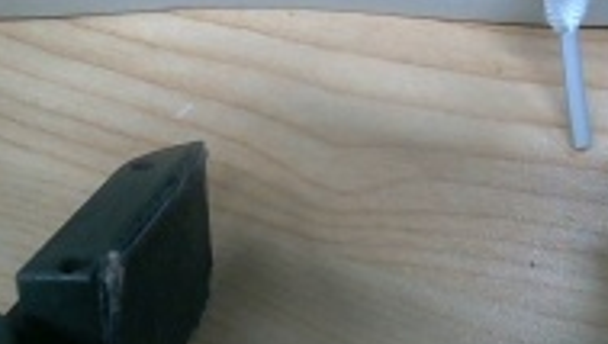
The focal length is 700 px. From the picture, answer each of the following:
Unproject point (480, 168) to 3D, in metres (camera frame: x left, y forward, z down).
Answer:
(-0.030, 0.116, -0.001)

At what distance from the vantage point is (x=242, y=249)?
0.11 m

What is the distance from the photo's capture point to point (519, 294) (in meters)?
0.11

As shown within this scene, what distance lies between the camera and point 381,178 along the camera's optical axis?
0.12 meters

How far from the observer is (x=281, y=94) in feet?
0.41

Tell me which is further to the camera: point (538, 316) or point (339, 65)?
point (339, 65)

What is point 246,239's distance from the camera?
11.4 cm

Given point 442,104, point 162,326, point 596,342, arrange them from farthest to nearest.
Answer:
point 442,104
point 596,342
point 162,326

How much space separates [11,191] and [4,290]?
0.056 feet

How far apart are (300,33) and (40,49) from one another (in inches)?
1.91

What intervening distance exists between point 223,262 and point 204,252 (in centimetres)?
1.7

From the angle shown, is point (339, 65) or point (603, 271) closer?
point (603, 271)

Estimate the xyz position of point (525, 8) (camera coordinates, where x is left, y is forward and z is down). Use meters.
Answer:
(-0.040, 0.123, -0.030)

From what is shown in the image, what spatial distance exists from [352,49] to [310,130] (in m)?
0.02

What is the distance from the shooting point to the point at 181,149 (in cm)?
9.2

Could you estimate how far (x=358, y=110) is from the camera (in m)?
0.12

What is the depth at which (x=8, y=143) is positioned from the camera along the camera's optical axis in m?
0.13

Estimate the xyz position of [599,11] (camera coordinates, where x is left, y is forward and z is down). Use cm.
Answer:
(-5.2, 11.8, -2.8)

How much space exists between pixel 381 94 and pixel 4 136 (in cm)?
6.6

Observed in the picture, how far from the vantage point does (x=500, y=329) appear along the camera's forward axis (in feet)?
0.34

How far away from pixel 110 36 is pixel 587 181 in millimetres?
90

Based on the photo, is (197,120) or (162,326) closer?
(162,326)

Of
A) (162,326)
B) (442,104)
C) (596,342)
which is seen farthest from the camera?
(442,104)
